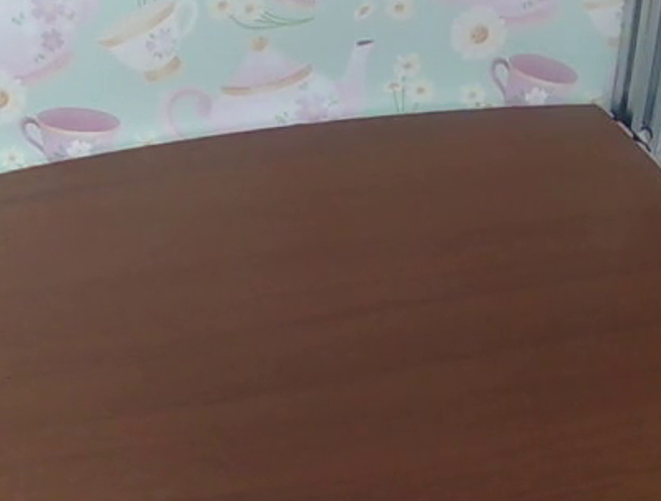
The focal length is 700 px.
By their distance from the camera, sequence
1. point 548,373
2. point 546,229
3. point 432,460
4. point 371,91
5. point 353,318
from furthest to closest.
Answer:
1. point 371,91
2. point 546,229
3. point 353,318
4. point 548,373
5. point 432,460

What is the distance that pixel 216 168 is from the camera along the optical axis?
15.04 inches

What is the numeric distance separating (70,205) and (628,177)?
310mm

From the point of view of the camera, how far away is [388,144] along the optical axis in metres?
0.394

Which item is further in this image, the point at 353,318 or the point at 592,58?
the point at 592,58

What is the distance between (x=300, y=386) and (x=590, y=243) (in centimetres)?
16.0

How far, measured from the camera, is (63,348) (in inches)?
10.90

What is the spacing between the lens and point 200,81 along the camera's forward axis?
43.5 centimetres

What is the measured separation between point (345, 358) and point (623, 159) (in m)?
0.223

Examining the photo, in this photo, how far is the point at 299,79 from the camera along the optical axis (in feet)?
1.462

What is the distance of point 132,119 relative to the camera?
17.35 inches

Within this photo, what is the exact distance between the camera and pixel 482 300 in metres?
0.291

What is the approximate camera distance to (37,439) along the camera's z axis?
23.9 cm

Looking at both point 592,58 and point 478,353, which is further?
point 592,58

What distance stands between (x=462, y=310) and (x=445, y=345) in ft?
0.072

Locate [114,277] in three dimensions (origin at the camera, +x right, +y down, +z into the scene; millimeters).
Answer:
(-100, 12, 311)

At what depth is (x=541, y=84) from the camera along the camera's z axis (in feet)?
1.545

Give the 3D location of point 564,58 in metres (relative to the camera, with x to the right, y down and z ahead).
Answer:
(0.163, -0.138, 0.460)

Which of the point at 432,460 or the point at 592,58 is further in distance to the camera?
the point at 592,58

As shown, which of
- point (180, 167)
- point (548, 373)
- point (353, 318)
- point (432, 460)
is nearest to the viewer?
point (432, 460)

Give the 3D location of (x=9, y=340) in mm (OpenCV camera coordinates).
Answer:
(-142, 37, 281)

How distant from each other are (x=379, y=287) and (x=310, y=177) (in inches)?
3.70

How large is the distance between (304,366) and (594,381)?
0.113 meters
